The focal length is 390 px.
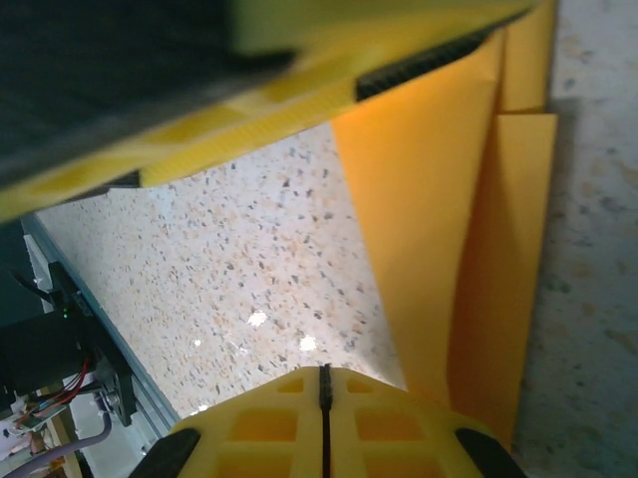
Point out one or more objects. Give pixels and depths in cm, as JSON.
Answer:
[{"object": "folded orange-yellow paper plane", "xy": [439, 249], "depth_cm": 7.6}]

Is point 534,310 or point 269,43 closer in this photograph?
point 269,43

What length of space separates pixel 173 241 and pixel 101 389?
284 mm

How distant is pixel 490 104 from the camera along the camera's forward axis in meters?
0.062

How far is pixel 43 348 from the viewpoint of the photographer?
330 mm

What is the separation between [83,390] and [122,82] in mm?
460

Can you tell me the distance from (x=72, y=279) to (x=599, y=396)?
1.454 ft

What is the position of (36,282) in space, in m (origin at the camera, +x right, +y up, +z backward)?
(-0.436, -0.060, -0.593)

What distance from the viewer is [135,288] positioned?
0.238 m

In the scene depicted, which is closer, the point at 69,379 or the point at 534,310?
the point at 534,310

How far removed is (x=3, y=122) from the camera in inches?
0.73

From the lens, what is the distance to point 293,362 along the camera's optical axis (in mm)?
128

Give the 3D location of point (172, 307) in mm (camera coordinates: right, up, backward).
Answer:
(-75, -33, -198)

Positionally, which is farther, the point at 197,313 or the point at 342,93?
the point at 197,313

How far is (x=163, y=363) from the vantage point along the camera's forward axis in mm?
235

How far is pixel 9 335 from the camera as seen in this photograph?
325 mm

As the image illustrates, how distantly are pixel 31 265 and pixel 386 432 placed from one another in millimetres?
694

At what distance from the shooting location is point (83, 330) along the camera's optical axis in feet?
1.137
